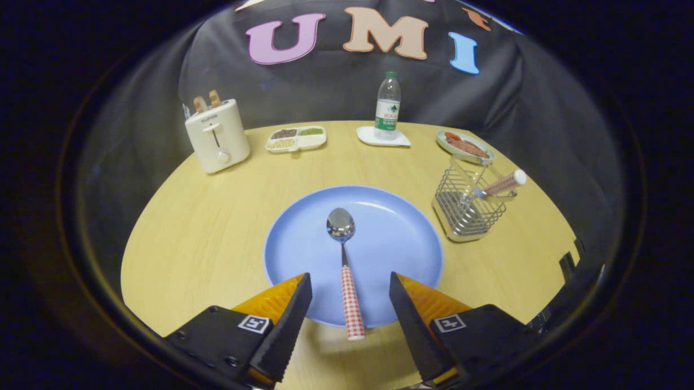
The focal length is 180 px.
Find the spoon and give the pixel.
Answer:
(345, 265)

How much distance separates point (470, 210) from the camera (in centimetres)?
19.2

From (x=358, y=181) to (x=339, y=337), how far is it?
0.921 feet

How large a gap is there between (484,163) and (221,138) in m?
0.496

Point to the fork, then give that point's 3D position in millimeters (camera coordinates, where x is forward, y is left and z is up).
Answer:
[501, 184], at (129, -145, 15)

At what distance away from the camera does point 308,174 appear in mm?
349

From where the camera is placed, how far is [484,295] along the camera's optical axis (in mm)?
148

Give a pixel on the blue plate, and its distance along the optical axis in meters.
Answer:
(397, 231), 0.231 meters

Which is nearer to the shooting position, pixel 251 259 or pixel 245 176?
pixel 251 259

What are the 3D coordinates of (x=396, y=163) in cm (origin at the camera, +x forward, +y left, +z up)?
(39.5, -11.0, 8.1)

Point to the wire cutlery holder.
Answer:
(462, 212)

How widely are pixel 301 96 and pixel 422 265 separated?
0.722 m

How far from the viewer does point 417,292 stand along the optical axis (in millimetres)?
101

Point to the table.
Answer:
(188, 231)

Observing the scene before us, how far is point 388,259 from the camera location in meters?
0.199

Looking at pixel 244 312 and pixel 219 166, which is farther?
pixel 219 166

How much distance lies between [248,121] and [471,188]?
2.633ft

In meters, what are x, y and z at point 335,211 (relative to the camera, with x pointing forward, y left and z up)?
(0.250, 0.016, -0.026)

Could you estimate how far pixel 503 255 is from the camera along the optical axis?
0.633 ft

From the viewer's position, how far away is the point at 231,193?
0.301 metres

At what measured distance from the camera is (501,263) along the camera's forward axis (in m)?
0.182

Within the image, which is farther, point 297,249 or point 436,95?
point 436,95
